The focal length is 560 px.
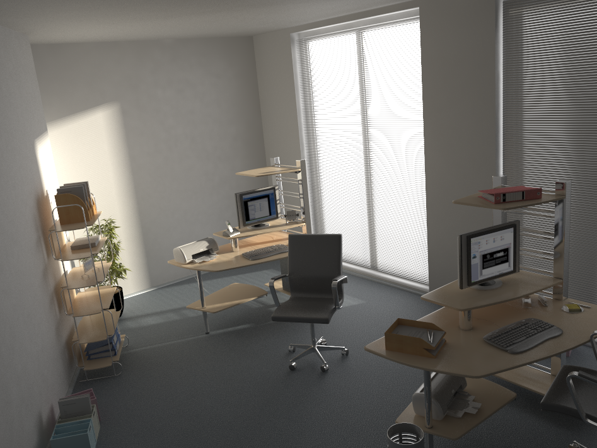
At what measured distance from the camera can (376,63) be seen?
20.0ft

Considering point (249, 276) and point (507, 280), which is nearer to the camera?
point (507, 280)

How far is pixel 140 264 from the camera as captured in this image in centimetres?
689

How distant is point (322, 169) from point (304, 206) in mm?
1203

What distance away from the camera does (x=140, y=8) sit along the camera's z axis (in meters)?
4.12

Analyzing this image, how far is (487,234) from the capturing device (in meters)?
3.70

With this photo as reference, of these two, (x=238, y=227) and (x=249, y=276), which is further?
(x=249, y=276)

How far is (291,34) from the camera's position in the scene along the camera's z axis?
684 cm

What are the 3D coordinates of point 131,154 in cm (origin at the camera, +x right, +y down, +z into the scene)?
(-198, -82, 662)

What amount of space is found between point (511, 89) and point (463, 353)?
259 cm

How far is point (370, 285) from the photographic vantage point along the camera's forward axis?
256 inches

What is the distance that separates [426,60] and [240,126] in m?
2.95

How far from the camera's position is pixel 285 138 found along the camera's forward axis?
736 centimetres

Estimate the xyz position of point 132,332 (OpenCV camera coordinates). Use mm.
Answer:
(-1728, 1130, 5804)

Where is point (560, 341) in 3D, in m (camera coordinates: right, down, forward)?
(1.55, 0.70, 3.32)

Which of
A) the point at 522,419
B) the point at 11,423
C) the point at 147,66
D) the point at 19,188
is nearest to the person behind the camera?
the point at 11,423

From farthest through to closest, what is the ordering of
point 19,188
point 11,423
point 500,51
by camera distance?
point 500,51
point 19,188
point 11,423

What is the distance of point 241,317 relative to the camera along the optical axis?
19.5ft

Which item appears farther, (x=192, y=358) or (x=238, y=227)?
(x=238, y=227)

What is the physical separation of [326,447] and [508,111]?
3177 millimetres

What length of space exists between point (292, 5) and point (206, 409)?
134 inches

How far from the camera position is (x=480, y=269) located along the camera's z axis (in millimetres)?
3733

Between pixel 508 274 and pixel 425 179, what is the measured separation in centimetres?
200
